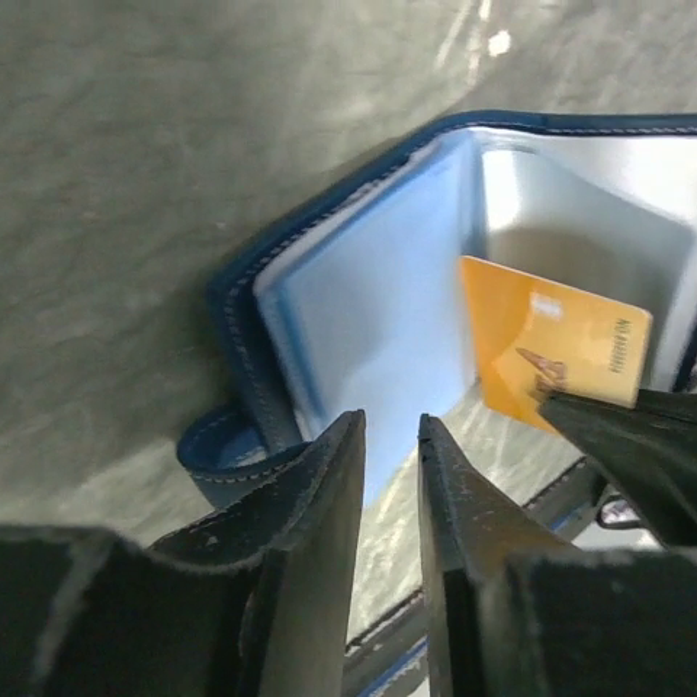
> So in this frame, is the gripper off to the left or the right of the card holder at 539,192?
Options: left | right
left
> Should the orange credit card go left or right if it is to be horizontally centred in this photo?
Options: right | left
left
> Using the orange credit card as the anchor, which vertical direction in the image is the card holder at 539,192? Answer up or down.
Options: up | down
up
